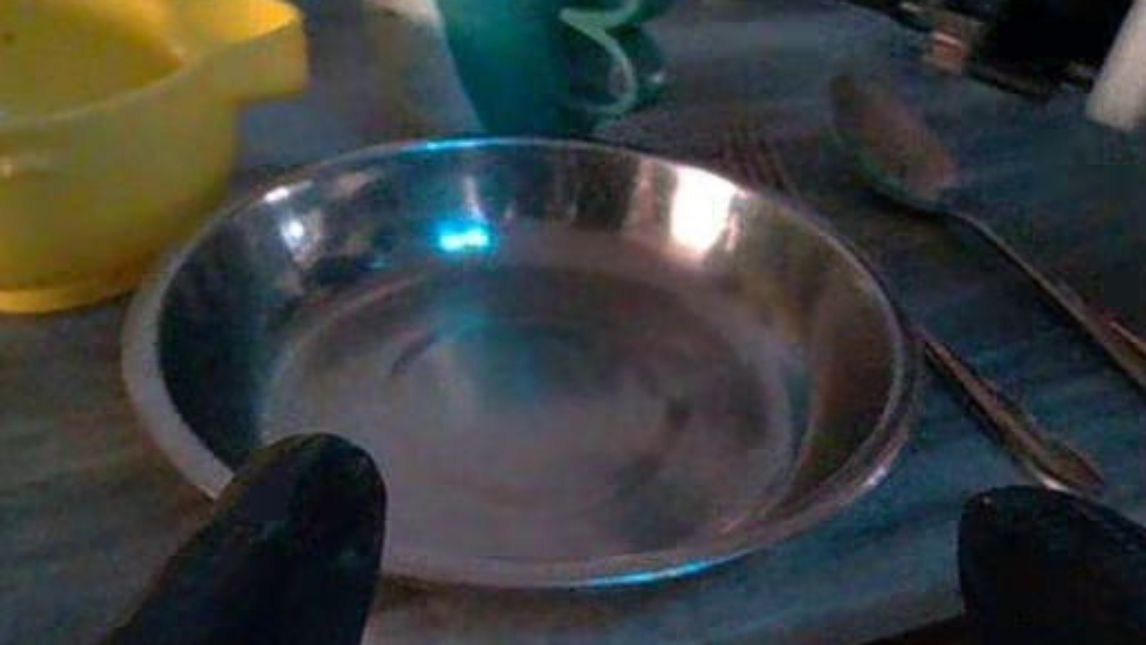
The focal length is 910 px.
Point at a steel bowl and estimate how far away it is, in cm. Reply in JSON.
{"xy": [613, 370], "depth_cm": 22.0}
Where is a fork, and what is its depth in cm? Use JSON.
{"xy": [1058, 465], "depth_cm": 20.6}
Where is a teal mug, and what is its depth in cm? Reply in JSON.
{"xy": [524, 10], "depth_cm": 24.2}
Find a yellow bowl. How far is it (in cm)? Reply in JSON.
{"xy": [5, 181], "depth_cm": 18.2}
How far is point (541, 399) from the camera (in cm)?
21.2
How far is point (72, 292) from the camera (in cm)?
21.8
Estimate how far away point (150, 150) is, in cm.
19.9
